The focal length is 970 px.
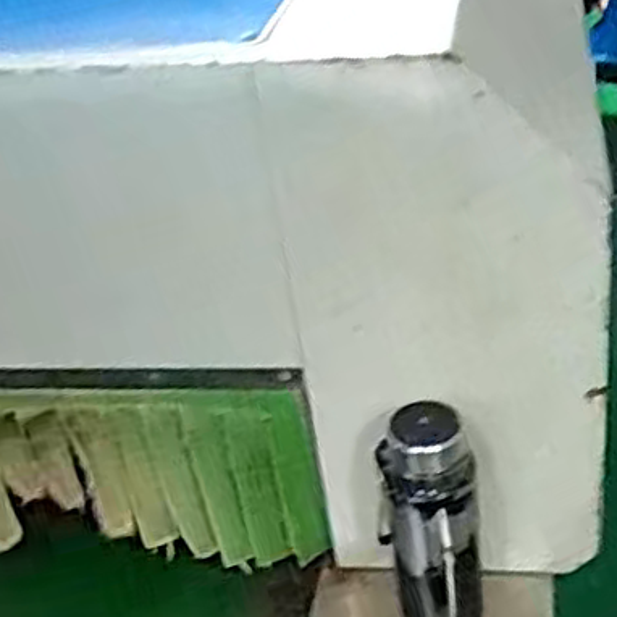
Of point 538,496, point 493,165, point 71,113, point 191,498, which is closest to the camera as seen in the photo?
point 493,165

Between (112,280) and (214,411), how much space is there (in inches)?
6.34

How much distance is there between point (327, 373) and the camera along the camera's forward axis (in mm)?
903

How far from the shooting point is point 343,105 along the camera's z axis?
741 millimetres

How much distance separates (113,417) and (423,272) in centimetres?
37.0

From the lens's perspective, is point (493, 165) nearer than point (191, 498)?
Yes

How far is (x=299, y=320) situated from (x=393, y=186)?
169 mm

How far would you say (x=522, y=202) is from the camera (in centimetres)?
75.4

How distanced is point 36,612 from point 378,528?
0.391m

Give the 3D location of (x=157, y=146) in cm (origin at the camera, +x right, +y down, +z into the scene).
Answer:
(-12.6, -13.6, 83.0)

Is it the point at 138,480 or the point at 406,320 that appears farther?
the point at 138,480

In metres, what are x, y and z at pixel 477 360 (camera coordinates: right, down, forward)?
(0.150, 0.047, 0.857)

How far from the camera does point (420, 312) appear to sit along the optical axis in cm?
84.2

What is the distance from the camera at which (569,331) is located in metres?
0.816

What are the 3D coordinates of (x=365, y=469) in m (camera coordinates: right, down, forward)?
(0.056, 0.156, 0.946)

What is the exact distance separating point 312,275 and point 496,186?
0.619ft

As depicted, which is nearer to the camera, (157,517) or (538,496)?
(538,496)

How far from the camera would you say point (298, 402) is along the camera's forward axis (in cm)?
92.7

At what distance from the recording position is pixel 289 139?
77.6cm

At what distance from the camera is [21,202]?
911 mm

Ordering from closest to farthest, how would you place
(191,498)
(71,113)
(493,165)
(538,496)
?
(493,165) < (71,113) < (538,496) < (191,498)

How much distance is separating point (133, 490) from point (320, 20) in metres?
0.513

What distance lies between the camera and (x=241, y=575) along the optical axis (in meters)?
1.041
